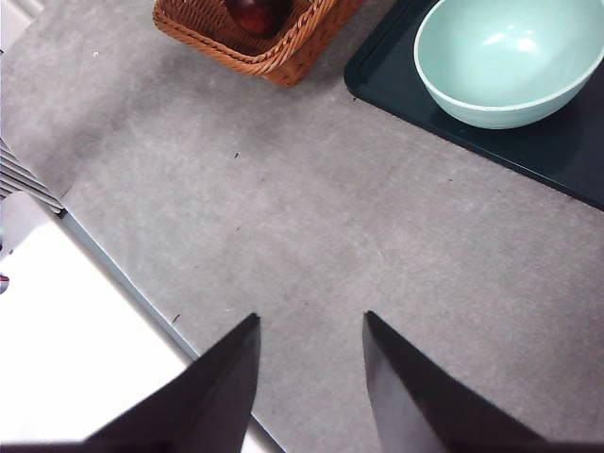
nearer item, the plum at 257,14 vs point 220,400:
Point 220,400.
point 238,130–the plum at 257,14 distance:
11.1 cm.
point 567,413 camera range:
24.3 cm.
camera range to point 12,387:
38.9 cm.
